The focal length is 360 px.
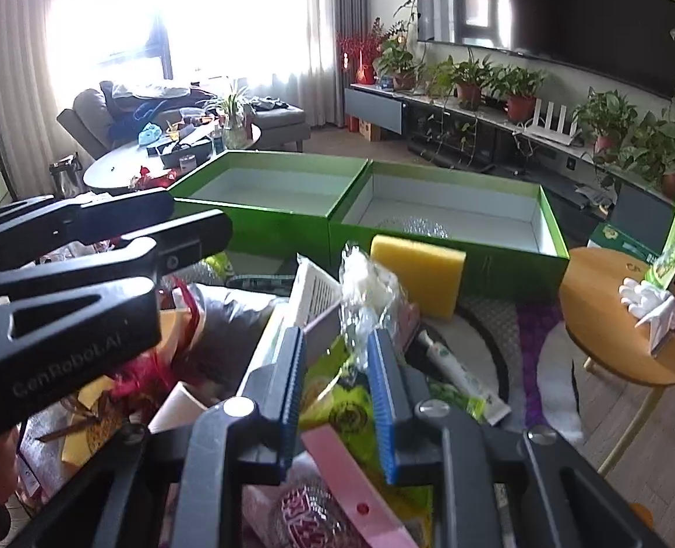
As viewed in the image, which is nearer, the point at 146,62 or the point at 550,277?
the point at 550,277

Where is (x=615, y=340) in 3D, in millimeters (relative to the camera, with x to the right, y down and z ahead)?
(452, 117, 447)

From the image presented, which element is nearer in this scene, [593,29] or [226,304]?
[226,304]

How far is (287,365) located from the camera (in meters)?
0.10

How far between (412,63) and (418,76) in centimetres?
10.0

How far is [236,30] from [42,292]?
2864mm

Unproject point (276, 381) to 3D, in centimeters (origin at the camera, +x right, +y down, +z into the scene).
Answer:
(-1.6, 2.8, 8.9)

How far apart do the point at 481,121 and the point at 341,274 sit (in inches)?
63.81

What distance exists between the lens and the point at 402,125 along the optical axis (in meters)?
2.10

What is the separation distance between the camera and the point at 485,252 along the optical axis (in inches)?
13.88

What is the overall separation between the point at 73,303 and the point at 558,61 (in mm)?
1860

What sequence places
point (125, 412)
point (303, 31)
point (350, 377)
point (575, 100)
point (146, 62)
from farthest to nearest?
point (303, 31)
point (146, 62)
point (575, 100)
point (125, 412)
point (350, 377)

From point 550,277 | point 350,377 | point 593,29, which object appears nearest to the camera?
point 350,377

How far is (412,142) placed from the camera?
7.210 feet

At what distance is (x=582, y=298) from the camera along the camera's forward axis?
534 mm

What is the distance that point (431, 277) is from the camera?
34.4 centimetres

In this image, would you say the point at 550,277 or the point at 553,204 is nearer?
the point at 550,277

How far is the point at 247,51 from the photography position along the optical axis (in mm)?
2293

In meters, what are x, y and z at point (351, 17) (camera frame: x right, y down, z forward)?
(0.110, -2.023, 2.297)

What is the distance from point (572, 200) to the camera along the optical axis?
129.2cm

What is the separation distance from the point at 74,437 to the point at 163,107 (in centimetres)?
177.3

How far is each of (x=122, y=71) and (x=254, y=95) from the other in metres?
1.08

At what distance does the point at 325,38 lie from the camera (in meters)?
2.39
